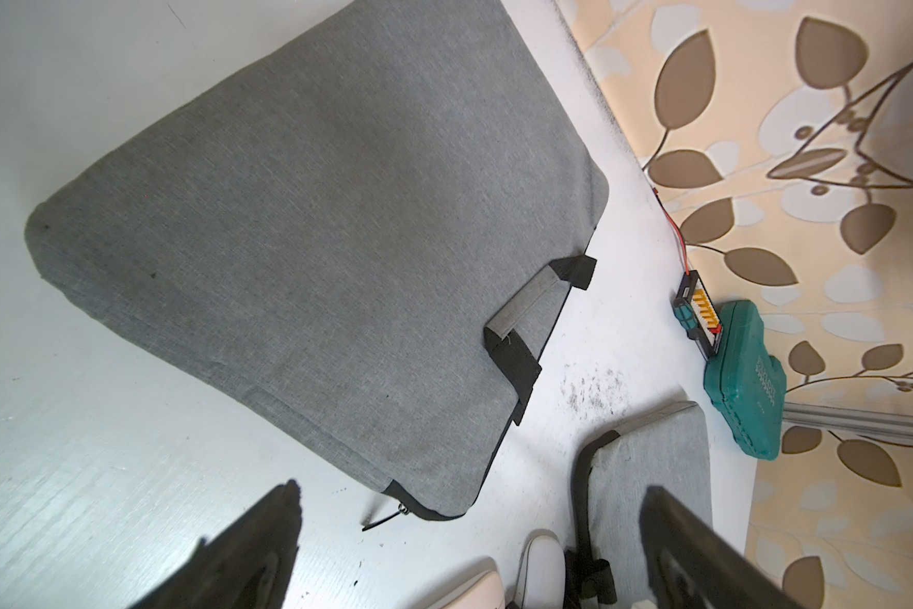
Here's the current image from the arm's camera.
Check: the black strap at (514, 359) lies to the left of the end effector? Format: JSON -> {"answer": false}
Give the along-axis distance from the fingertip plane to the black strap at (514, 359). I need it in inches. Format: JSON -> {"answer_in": 7.2}
